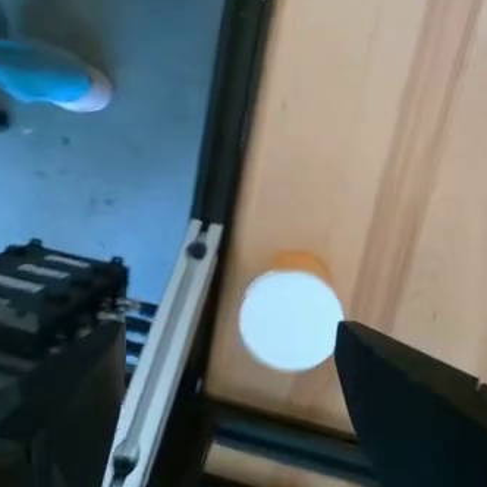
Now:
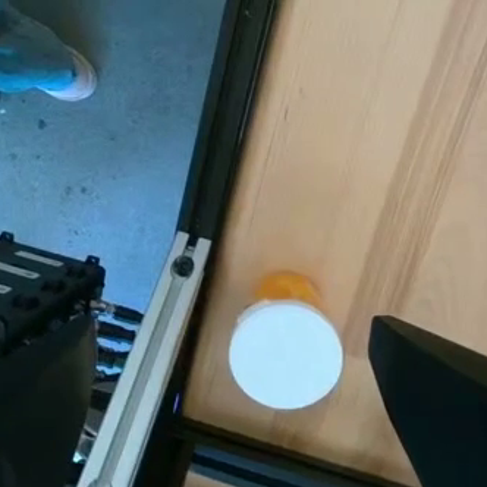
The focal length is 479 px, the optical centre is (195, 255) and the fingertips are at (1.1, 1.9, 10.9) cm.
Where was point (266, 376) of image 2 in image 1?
[274, 339]
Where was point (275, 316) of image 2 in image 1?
[283, 282]
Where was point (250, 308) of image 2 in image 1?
[259, 277]
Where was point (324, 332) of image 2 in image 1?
[330, 298]
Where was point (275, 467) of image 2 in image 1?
[294, 436]
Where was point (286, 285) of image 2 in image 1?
[294, 259]
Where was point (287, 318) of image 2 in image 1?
[295, 285]
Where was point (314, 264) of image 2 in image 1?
[319, 241]
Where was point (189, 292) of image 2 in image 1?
[204, 274]
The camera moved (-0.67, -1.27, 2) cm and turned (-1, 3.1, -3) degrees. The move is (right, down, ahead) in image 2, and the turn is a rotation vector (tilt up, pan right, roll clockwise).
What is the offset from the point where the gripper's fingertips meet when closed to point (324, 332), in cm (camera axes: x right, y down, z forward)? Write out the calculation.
In image 1: (330, 298)
Lens distortion: small
Corrected for the turn = (330, 298) rotated by (1, -3.1, 3) degrees = (300, 295)
Parallax in y = 295 - 332 = -37 px
Pixels from centre = 295 - 255 = 40 px
Depth = (focal length × move down - pixels from centre × move ahead) / parallax = (479 × (-1.27) - 40 × 2) / (-37) = (-608.33 - 80) / (-37) = -688.33 / (-37) = 18.6 cm
Right of the camera = (x - centre x) × depth / focal length = (324 - 195) × 18.6 / 479 = 5.0 cm
Down from the camera = (y - centre y) × depth / focal length = (332 - 255) × 18.6 / 479 = 3.0 cm
From the fingertips = (right, down, depth) - fingertips = (5.0, 3.0, 18.6) - (1.1, 1.9, 10.9) = (3.9, 1.1, 7.7) cm
Between the fingers? no
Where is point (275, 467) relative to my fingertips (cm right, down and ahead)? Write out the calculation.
In image 1: (294, 436)
Lens distortion: small
Corrected for the turn = (294, 436) rotated by (1, -3.1, 3) degrees = (258, 429)
Parallax in y = 429 - 467 = -38 px
Pixels from centre = 429 - 255 = 174 px
Depth = (focal length × move down - pixels from centre × move ahead) / parallax = (479 × (-1.27) - 174 × 2) / (-38) = (-608.33 - 348) / (-38) = -956.33 / (-38) = 25.2 cm
Right of the camera = (x - centre x) × depth / focal length = (275 - 195) × 25.2 / 479 = 4.2 cm
Down from the camera = (y - centre y) × depth / focal length = (467 - 255) × 25.2 / 479 = 11.2 cm
From the fingertips = (right, down, depth) - fingertips = (4.2, 11.2, 25.2) - (1.1, 1.9, 10.9) = (3.1, 9.3, 14.3) cm
Between the fingers? no
